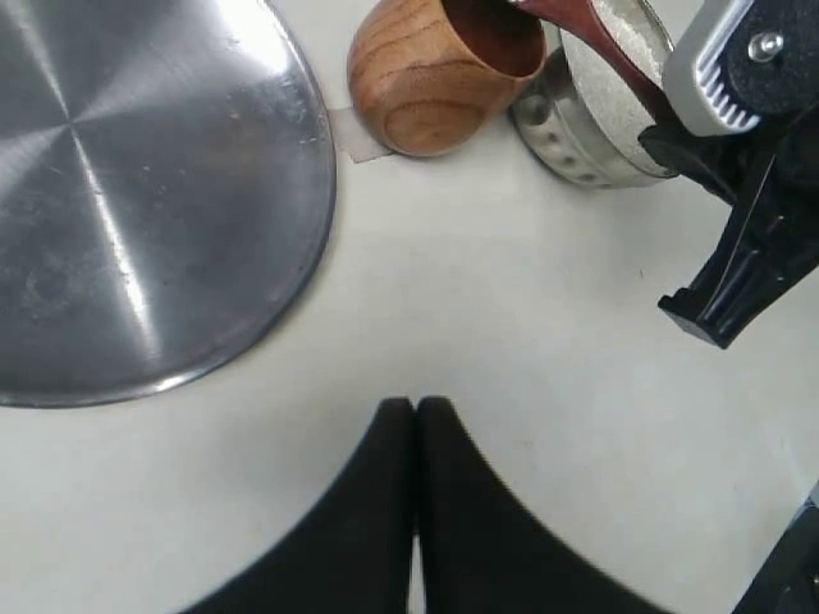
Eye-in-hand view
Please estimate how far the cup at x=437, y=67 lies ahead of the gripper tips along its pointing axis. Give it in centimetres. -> 17.7 centimetres
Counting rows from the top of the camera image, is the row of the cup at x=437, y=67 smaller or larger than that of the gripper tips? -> smaller
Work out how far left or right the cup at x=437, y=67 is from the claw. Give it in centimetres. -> 1.1 centimetres right
